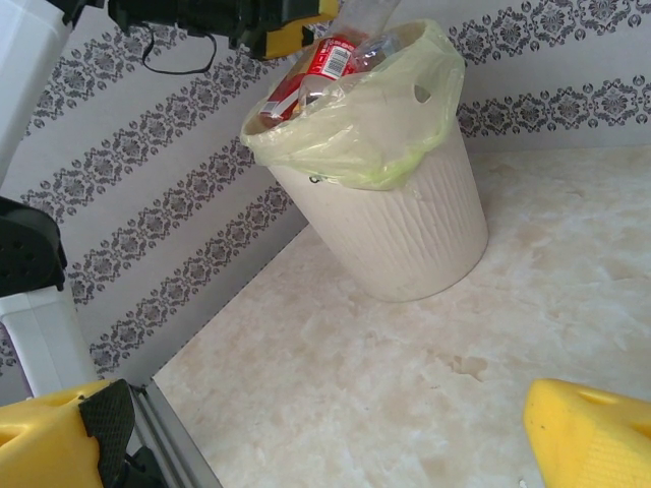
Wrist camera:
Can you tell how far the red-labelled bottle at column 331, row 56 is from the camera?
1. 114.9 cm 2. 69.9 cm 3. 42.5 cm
3
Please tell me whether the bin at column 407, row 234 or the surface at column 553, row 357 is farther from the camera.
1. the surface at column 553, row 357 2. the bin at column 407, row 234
2
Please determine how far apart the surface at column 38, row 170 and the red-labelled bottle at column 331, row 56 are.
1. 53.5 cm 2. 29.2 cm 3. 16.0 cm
1
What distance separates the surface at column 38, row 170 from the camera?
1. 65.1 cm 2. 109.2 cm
1
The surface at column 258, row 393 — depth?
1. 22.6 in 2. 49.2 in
1
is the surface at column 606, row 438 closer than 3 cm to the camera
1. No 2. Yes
1
